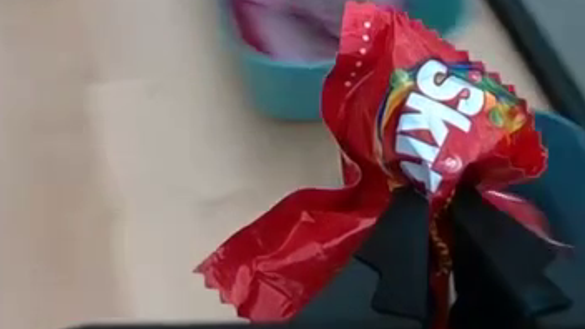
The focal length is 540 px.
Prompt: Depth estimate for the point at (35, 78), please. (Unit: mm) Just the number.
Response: 357

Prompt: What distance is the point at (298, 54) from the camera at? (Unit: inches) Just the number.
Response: 13.9

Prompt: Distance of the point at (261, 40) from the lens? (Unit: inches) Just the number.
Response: 14.1

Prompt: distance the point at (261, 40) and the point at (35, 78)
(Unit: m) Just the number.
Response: 0.140

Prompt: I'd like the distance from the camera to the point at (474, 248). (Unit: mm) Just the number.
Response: 76

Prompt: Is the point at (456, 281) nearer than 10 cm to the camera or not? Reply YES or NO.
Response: YES

